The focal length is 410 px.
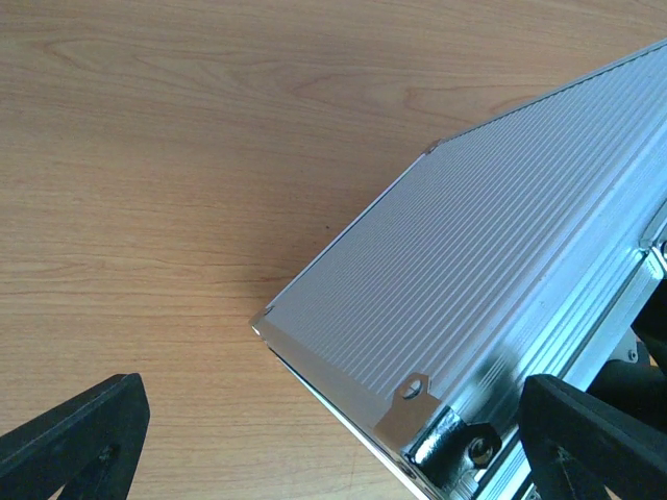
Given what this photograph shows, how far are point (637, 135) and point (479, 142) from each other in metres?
0.091

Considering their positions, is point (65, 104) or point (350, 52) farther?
point (350, 52)

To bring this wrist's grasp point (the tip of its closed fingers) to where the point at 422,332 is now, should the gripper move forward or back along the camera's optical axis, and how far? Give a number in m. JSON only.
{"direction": "forward", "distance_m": 0.028}

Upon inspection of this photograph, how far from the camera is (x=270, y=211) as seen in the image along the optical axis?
1.106 ft

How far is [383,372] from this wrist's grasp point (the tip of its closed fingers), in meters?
0.030

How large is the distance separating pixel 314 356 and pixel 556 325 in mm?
85

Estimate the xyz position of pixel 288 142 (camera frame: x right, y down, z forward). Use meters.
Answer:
(-0.036, -0.095, 0.353)

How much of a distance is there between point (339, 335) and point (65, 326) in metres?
0.237

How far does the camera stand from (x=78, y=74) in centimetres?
32.9

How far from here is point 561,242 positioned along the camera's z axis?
115 mm

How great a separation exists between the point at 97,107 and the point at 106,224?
0.324 ft

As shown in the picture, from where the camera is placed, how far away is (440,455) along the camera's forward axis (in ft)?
0.303

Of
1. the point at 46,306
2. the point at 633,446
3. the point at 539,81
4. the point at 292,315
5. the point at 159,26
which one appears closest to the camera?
the point at 633,446

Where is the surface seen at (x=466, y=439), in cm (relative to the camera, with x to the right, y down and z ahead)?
(3.2, 4.4, 9.5)

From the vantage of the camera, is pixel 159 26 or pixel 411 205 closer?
pixel 411 205

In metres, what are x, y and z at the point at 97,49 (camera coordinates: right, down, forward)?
(-0.194, -0.170, 0.337)

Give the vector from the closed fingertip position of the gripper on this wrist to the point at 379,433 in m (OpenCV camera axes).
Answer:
(0.012, 0.011, 0.007)

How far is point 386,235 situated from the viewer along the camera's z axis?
200mm

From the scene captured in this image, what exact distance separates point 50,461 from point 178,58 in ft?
1.177

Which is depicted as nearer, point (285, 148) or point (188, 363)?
point (188, 363)

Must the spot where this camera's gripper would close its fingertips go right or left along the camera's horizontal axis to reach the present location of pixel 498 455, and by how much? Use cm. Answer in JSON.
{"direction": "right", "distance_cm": 4.0}

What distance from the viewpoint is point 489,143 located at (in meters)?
0.208

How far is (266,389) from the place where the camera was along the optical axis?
12.12 inches

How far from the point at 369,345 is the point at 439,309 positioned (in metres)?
0.027

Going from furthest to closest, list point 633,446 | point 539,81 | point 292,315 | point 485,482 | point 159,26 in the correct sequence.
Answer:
point 539,81
point 159,26
point 292,315
point 485,482
point 633,446

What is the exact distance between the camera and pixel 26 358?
11.07 inches

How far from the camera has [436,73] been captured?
1.310 feet
